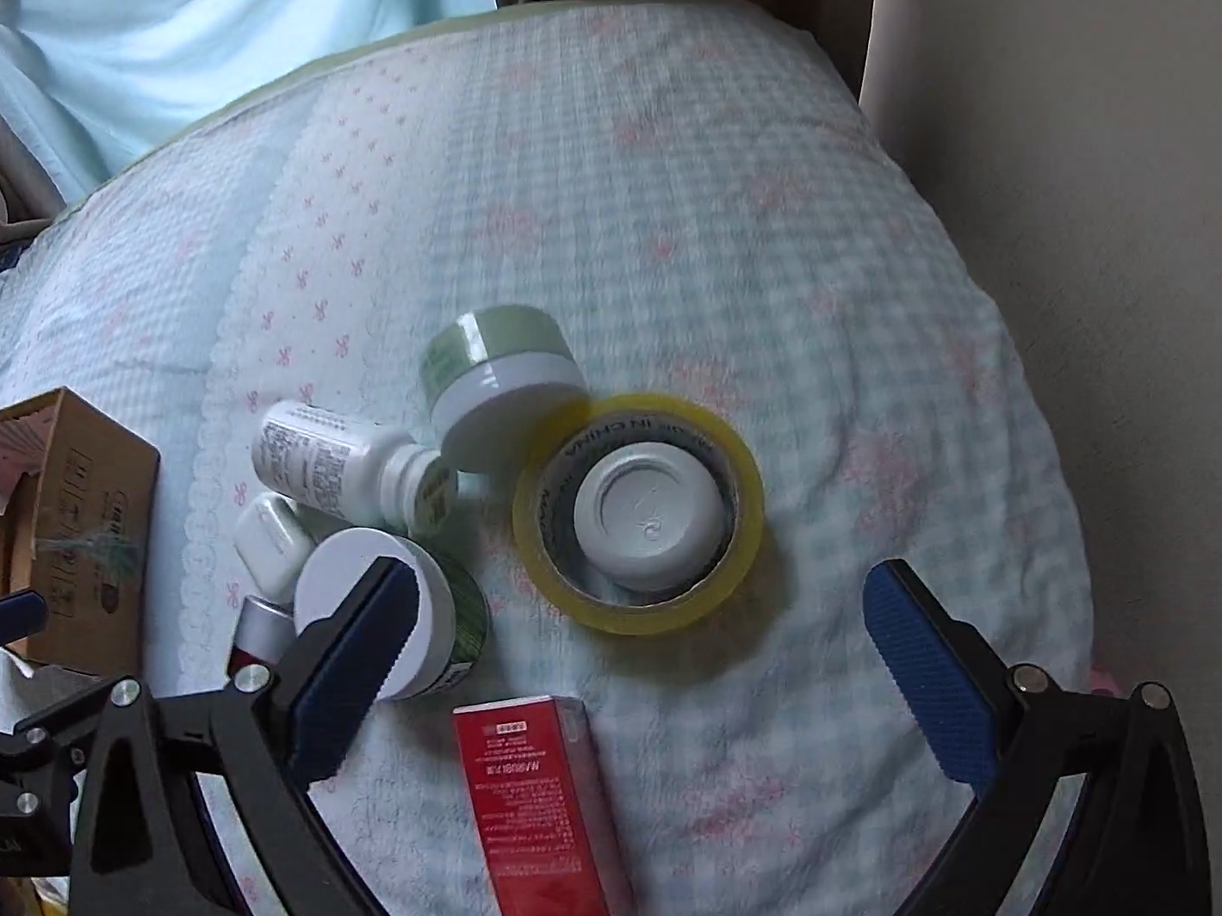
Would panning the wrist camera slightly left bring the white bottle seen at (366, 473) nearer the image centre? Yes
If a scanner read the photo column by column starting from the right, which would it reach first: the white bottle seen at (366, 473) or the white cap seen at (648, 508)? The white cap
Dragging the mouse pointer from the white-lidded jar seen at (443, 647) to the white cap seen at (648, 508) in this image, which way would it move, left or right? Right
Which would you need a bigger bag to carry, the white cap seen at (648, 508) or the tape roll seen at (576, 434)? The tape roll
